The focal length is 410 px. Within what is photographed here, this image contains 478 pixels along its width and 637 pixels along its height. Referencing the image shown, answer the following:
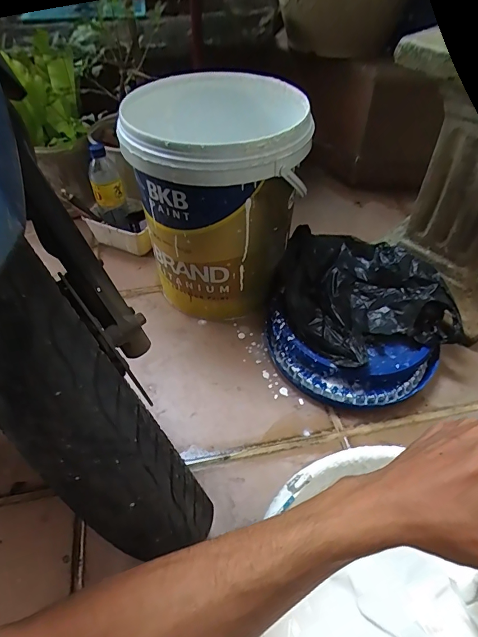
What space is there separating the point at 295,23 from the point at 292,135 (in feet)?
1.940

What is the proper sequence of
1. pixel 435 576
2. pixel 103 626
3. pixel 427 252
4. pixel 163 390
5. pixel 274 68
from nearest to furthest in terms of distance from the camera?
pixel 103 626, pixel 435 576, pixel 163 390, pixel 427 252, pixel 274 68

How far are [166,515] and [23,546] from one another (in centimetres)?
37.9

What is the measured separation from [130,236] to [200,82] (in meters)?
0.344

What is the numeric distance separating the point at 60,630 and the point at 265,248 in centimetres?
59.0

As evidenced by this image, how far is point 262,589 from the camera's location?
243 millimetres

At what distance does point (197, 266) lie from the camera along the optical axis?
710mm

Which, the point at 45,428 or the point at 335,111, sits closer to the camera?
the point at 45,428

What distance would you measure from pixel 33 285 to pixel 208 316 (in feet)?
1.826

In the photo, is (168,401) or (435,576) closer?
(435,576)

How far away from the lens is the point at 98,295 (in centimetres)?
47.1

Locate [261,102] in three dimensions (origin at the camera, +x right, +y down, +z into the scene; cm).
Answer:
(4.4, -42.2, 80.3)

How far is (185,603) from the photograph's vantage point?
244mm

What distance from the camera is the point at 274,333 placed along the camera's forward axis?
758 millimetres

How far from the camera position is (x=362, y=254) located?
0.815m

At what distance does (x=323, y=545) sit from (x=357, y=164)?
1044 millimetres

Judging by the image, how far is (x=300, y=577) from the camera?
9.60 inches

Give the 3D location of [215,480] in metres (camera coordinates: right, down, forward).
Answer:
(-0.035, 0.241, 0.610)

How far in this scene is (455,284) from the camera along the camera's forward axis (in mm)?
785

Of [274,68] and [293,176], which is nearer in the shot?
[293,176]

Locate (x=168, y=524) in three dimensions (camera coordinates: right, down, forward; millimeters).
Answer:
(-53, 154, 306)

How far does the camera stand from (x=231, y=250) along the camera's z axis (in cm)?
68.9

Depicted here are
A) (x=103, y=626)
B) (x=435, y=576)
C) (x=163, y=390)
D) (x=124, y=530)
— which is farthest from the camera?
(x=163, y=390)
